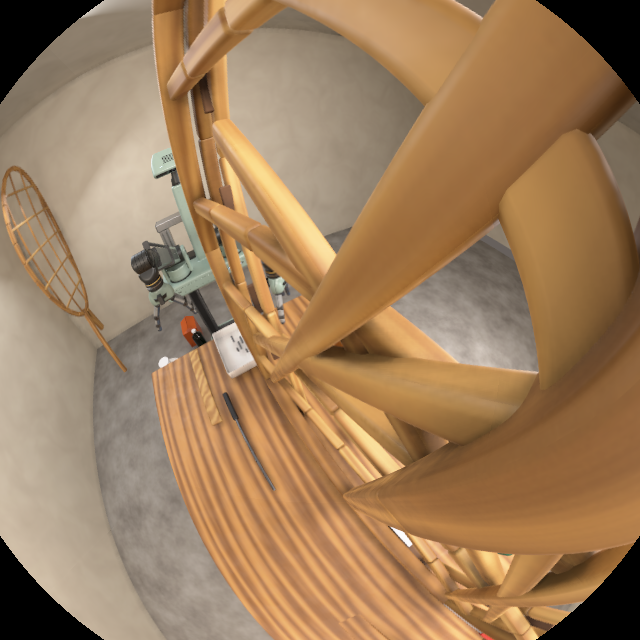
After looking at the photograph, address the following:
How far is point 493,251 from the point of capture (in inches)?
120.81

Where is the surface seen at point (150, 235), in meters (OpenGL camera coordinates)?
(-1.876, 0.935, -1.978)

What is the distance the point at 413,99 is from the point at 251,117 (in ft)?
9.290

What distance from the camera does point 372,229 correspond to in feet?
0.247

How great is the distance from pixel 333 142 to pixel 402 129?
1464mm

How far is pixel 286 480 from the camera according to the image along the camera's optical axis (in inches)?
25.37

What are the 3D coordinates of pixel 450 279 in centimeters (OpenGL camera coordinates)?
(164.7, 51.1, -259.0)

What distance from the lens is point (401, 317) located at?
0.480ft

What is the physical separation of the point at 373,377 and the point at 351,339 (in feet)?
0.140

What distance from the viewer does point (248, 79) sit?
1.416 metres

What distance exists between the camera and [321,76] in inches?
67.27

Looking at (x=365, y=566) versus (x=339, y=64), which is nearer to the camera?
(x=365, y=566)

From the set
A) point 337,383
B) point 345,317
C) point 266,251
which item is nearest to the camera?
point 345,317

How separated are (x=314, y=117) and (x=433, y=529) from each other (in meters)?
3.303

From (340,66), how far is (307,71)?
1.686 feet

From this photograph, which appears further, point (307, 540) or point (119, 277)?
point (119, 277)

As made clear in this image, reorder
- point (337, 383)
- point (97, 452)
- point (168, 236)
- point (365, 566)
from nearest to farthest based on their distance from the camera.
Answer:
point (337, 383), point (365, 566), point (168, 236), point (97, 452)

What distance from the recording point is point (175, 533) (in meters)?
0.943

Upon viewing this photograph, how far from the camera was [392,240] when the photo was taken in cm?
7.0

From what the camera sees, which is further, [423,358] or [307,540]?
[307,540]

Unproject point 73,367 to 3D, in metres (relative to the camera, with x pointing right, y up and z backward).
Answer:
(-2.782, -0.536, -1.517)

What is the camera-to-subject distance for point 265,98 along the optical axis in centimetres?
167.2

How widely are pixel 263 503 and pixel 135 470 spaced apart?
168.1 cm
